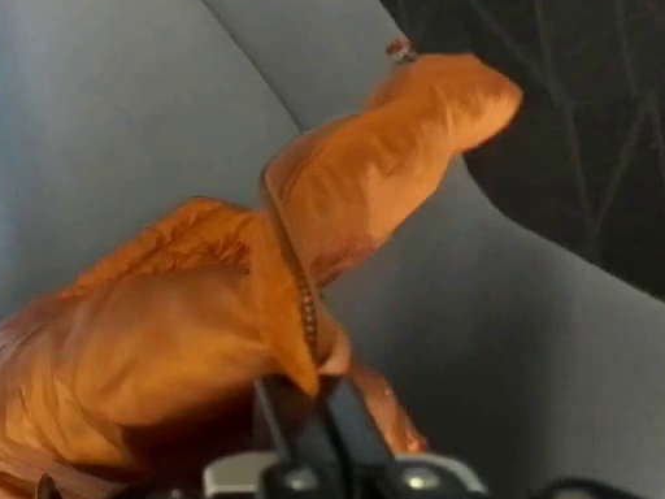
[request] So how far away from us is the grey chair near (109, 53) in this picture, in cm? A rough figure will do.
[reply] The grey chair near (109, 53) sits about 96 cm away.
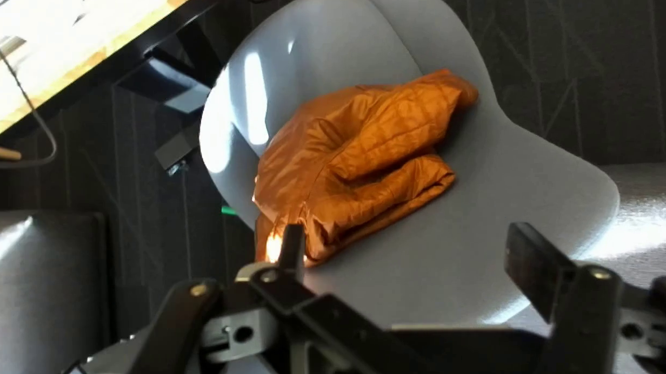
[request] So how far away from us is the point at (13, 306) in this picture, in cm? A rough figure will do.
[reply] The point at (13, 306) sits about 121 cm away.
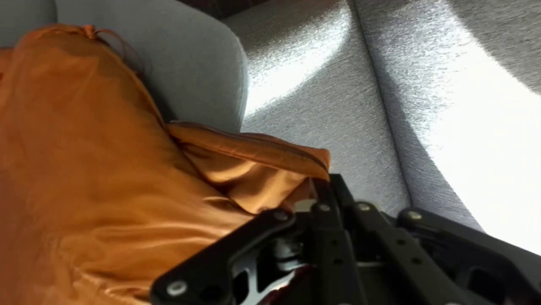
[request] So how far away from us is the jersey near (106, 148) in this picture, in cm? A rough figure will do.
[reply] The jersey near (106, 148) sits about 27 cm away.
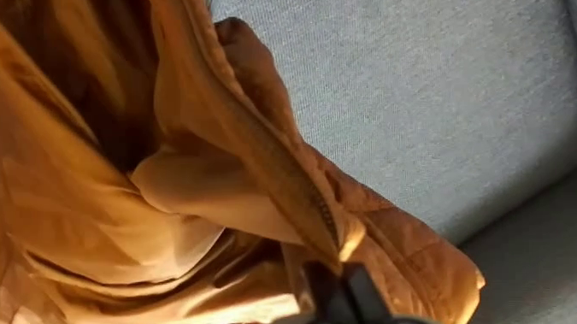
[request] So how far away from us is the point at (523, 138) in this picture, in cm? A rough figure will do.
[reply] The point at (523, 138) sits about 120 cm away.
